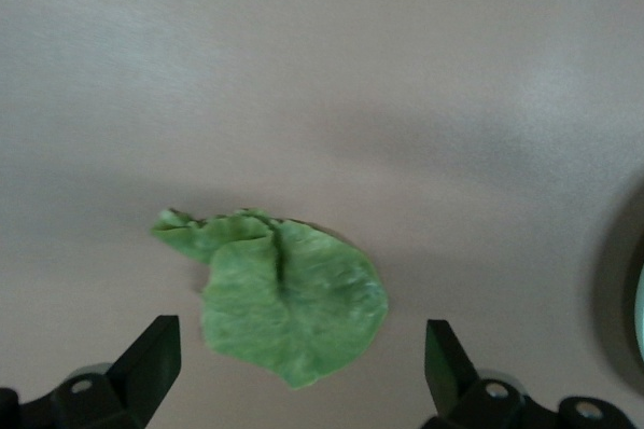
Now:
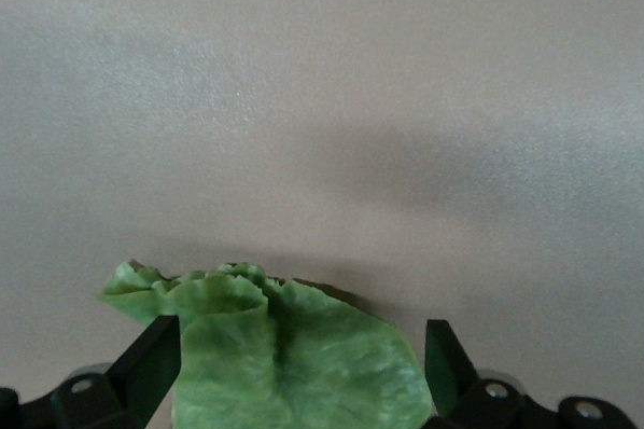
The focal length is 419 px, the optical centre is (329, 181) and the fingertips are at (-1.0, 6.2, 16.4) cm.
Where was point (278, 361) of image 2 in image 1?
[279, 278]
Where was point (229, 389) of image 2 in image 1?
[245, 296]
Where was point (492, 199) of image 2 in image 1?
[430, 161]
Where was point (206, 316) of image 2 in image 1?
[228, 244]
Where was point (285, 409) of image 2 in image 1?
[285, 310]
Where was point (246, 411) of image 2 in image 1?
[256, 313]
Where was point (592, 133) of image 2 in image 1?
[499, 114]
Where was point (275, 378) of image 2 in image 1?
[277, 289]
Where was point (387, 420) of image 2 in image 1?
[356, 316]
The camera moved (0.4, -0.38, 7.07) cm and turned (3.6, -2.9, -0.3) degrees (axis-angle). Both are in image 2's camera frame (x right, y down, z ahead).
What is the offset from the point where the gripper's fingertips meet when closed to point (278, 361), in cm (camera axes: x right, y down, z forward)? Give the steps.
In image 1: (279, 278)
Lens distortion: small
Without the rotation = (279, 278) rotated by (-3.6, 2.9, 0.3) degrees = (299, 305)
Parallax in y = 305 - 361 = -56 px
Pixels from centre = 305 - 181 = 124 px
Depth = (focal length * move down - pixels from centre * move ahead) / parallax = (419 * (-0.38) - 124 * 7.07) / (-56) = (-159.22 - 876.68) / (-56) = -1035.9 / (-56) = 18.5 cm
Right of the camera = (x - centre x) * depth / focal length = (278 - 329) * 18.5 / 419 = -2.3 cm
Down from the camera = (y - centre y) * depth / focal length = (361 - 181) * 18.5 / 419 = 7.9 cm
Offset = (right, down, depth) - fingertips = (-2.3, 7.9, 18.5) - (-1.0, 6.2, 16.4) = (-1.3, 1.7, 2.1) cm
Would closing now pinch that exact spot? no
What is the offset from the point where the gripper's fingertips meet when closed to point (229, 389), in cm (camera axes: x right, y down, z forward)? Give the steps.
In image 1: (245, 296)
Lens distortion: small
Without the rotation = (245, 296) rotated by (-3.6, 2.9, 0.3) degrees = (265, 323)
Parallax in y = 323 - 389 = -66 px
Pixels from centre = 323 - 181 = 142 px
Depth = (focal length * move down - pixels from centre * move ahead) / parallax = (419 * (-0.38) - 142 * 7.07) / (-66) = (-159.22 - 1003.94) / (-66) = -1163.16 / (-66) = 17.6 cm
Right of the camera = (x - centre x) * depth / focal length = (229 - 329) * 17.6 / 419 = -4.2 cm
Down from the camera = (y - centre y) * depth / focal length = (389 - 181) * 17.6 / 419 = 8.7 cm
Offset = (right, down, depth) - fingertips = (-4.2, 8.7, 17.6) - (-1.0, 6.2, 16.4) = (-3.2, 2.5, 1.2) cm
Would closing now pinch that exact spot? no
